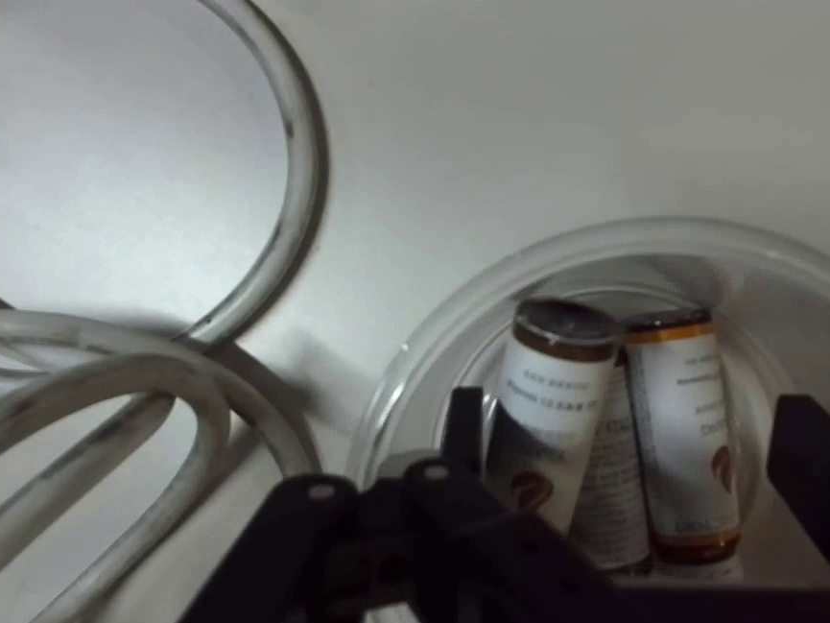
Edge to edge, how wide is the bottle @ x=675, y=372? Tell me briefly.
The bottle @ x=675, y=372: about 24 mm.
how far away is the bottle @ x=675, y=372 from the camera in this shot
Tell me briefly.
Approximately 184 mm.
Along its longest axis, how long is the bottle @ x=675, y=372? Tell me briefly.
67 mm.
